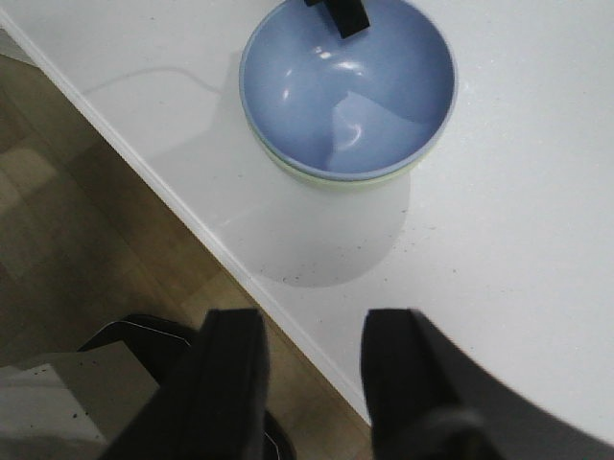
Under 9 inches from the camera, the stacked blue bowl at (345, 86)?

No.

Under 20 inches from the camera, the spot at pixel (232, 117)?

Yes.

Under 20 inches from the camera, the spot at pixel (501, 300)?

Yes.

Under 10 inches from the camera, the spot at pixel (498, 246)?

No.

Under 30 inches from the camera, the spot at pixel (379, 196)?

Yes.

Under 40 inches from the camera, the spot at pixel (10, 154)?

No.

